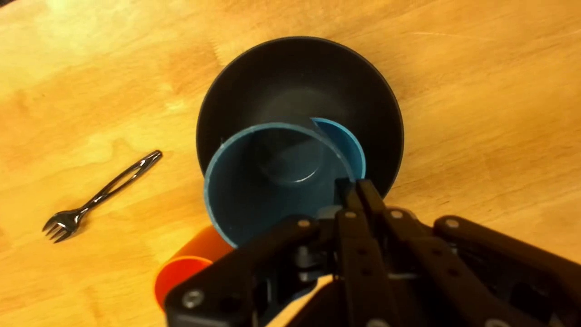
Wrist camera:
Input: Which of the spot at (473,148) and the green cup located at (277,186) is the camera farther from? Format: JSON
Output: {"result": "spot at (473,148)"}
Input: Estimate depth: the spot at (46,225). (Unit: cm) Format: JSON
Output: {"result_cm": 37.6}
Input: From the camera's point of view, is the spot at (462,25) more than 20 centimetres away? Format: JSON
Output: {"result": true}
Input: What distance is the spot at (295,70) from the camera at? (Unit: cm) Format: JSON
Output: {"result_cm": 30.5}
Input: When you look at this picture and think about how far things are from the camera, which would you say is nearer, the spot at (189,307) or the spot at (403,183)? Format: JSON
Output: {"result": "spot at (189,307)"}
